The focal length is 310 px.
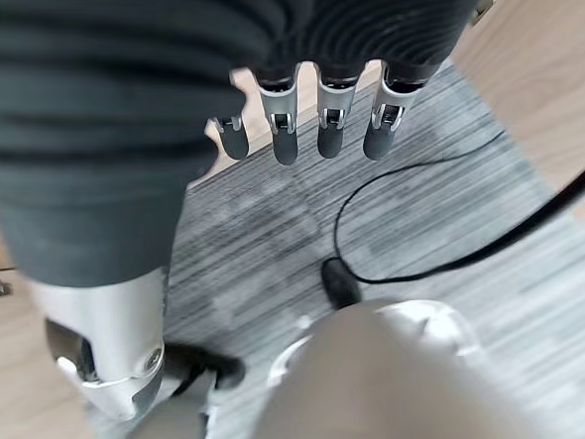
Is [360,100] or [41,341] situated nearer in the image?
[41,341]

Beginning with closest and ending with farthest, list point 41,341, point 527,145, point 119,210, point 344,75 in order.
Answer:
point 119,210 < point 344,75 < point 41,341 < point 527,145

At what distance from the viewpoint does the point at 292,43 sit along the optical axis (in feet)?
0.252

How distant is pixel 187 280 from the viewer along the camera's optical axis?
0.609m

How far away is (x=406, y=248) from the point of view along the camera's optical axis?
624 mm

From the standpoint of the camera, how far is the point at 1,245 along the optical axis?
1.538 feet

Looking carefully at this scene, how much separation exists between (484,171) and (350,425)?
591mm

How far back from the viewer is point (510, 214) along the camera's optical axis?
2.068ft

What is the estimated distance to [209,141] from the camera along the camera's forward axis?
0.067 m

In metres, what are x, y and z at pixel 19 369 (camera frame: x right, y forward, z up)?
(-0.409, 0.431, -0.224)

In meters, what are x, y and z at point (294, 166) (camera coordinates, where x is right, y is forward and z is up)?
(0.004, 0.624, 0.105)

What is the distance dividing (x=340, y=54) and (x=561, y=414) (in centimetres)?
85.6

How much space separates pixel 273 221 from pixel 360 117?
0.869 ft

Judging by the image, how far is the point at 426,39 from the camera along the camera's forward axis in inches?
3.31

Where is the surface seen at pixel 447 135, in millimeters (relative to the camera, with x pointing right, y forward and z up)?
(295, 630, 161)

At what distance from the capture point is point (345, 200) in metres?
0.624

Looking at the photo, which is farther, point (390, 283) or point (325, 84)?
point (390, 283)

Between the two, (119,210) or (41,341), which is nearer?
(119,210)

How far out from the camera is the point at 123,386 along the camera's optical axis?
8.6 centimetres

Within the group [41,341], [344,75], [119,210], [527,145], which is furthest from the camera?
[527,145]

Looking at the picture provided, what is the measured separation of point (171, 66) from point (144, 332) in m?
0.062

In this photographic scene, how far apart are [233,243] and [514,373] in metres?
0.595

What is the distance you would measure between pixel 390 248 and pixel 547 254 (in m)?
0.294
